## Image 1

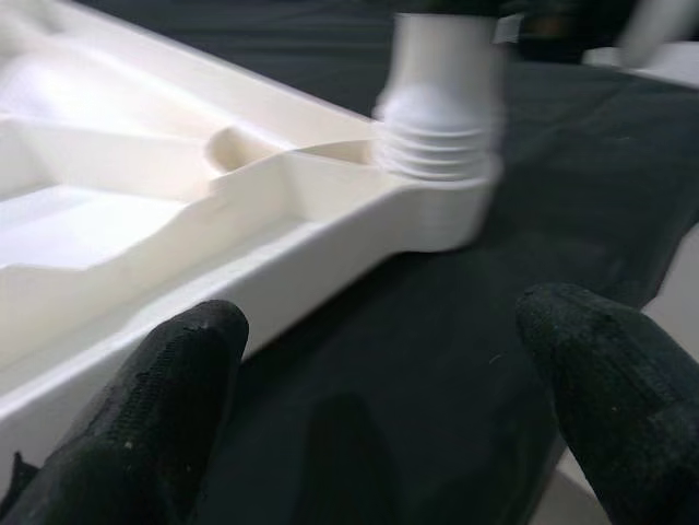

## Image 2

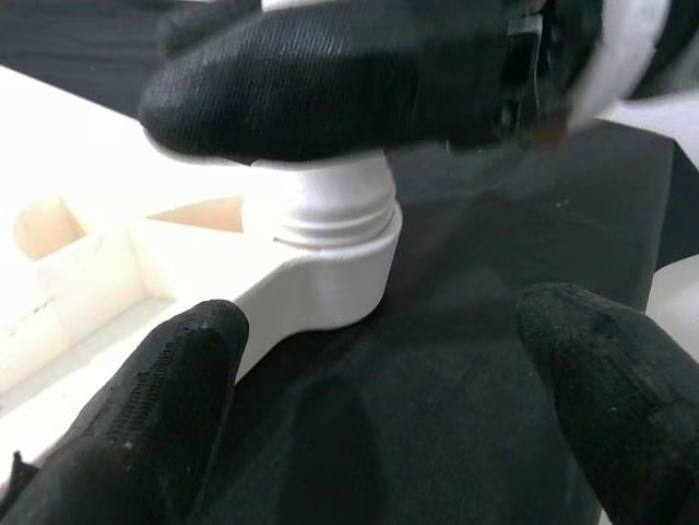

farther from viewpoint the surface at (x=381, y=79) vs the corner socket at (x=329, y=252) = the corner socket at (x=329, y=252)
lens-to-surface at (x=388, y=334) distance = 0.173 meters
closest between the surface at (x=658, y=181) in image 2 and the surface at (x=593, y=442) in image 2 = the surface at (x=593, y=442) in image 2
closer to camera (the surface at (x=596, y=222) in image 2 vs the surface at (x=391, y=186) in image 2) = the surface at (x=391, y=186) in image 2
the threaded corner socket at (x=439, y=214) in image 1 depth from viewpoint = 0.185 meters
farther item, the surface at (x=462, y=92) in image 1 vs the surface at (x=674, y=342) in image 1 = the surface at (x=462, y=92) in image 1
